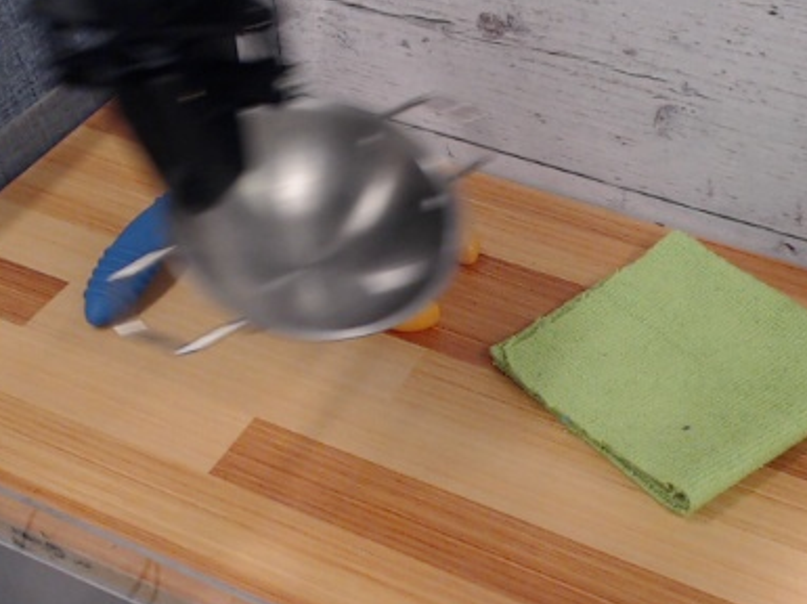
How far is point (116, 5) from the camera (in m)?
0.38
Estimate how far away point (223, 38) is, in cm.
39.7
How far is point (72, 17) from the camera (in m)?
0.40
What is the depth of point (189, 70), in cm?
38.7
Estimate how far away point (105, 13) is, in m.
0.39
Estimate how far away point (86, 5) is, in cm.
38.9
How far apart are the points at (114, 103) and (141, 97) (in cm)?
1.0
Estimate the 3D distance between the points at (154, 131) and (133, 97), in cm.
1.4
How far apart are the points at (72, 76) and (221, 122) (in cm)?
5.7
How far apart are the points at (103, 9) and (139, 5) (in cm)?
1.6
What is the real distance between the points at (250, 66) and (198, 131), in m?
0.03
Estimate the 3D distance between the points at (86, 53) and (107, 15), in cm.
3.9
